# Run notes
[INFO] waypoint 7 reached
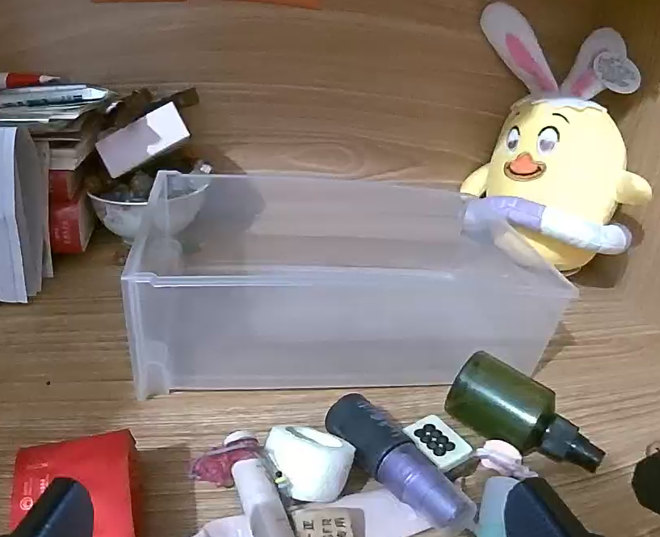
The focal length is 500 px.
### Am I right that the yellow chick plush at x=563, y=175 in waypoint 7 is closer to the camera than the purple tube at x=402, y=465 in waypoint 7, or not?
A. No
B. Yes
A

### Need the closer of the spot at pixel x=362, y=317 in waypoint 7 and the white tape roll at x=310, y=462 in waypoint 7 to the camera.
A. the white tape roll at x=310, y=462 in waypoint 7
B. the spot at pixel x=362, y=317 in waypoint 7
A

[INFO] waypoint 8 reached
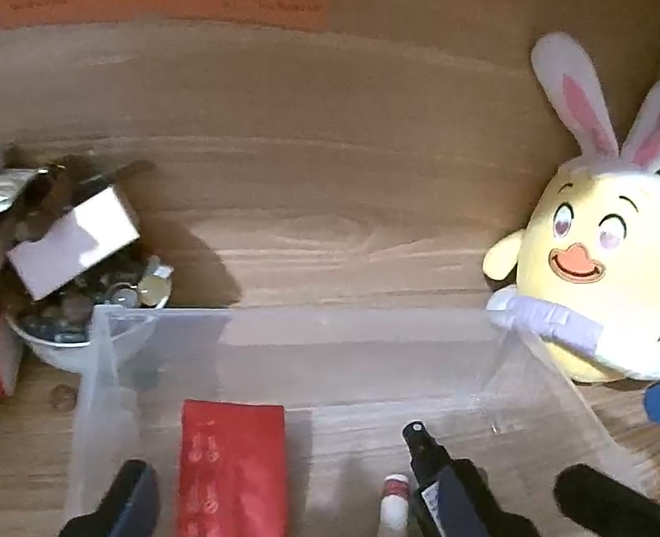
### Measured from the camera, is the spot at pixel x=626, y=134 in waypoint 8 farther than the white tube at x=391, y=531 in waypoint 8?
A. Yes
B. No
A

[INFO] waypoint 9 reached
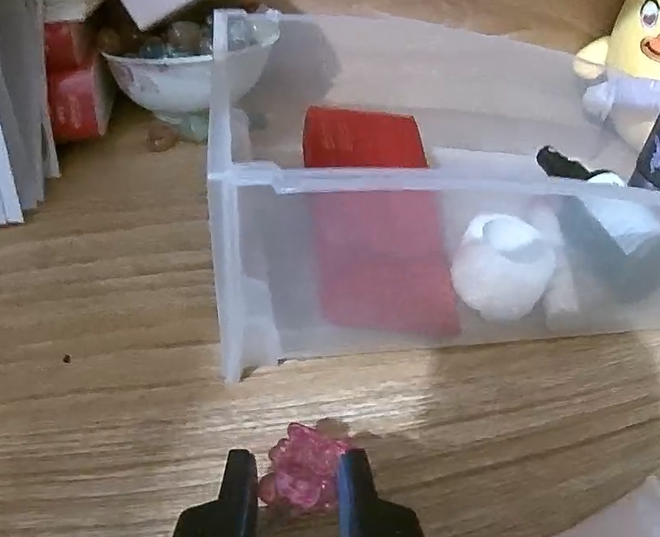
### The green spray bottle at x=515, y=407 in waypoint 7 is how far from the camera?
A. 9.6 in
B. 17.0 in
A

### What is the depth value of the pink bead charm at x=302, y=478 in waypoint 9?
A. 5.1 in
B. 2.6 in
A

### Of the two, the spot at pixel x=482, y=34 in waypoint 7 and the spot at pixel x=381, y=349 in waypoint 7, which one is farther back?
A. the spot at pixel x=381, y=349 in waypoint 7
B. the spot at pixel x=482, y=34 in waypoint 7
B

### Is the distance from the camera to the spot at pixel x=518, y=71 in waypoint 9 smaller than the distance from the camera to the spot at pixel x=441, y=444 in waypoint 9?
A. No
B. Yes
A

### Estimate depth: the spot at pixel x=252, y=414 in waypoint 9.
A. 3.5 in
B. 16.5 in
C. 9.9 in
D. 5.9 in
D

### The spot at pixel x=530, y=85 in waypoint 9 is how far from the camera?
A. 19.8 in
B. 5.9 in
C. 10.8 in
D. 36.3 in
C

